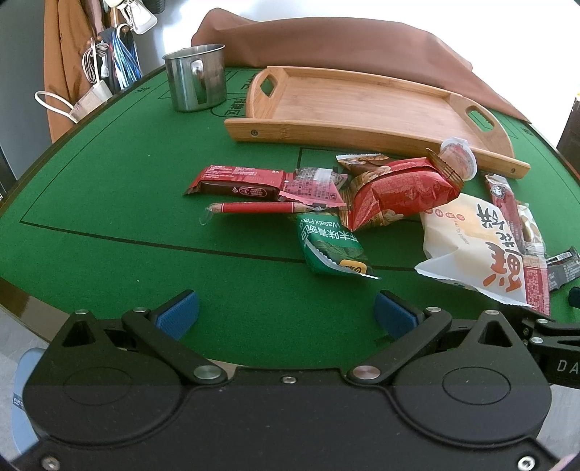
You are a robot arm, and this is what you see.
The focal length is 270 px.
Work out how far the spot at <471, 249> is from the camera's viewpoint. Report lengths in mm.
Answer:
Maybe 143 mm.
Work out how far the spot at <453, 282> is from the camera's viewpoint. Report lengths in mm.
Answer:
Close to 141 mm.
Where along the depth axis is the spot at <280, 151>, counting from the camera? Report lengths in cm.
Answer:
Approximately 27.0 cm.
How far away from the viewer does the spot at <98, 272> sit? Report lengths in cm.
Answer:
Around 16.8 cm.
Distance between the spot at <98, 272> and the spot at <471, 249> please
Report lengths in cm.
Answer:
Around 26.2 cm.
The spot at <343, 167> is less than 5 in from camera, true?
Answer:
nope
